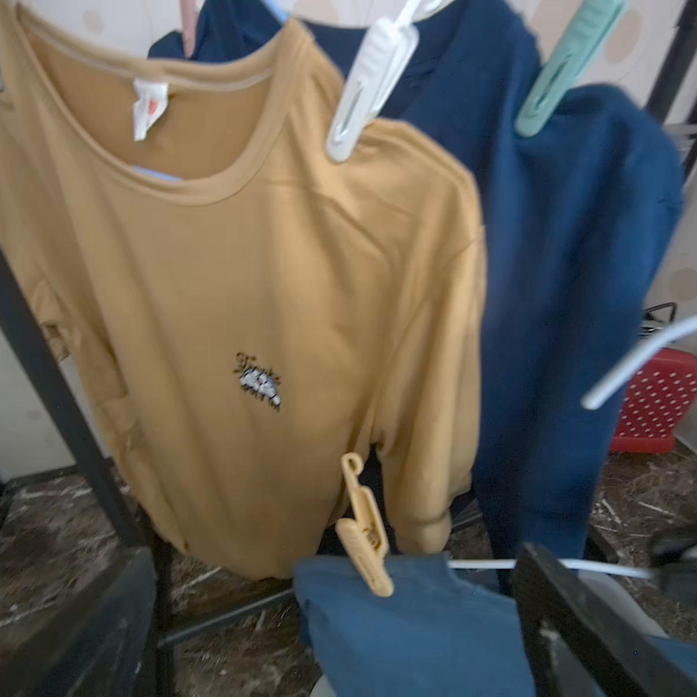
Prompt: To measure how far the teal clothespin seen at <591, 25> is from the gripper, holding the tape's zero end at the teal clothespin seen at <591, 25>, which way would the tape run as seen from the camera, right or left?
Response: left

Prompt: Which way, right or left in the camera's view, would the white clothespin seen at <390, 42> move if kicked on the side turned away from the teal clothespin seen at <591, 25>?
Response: right

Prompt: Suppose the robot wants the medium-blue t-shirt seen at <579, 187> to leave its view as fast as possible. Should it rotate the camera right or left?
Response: left

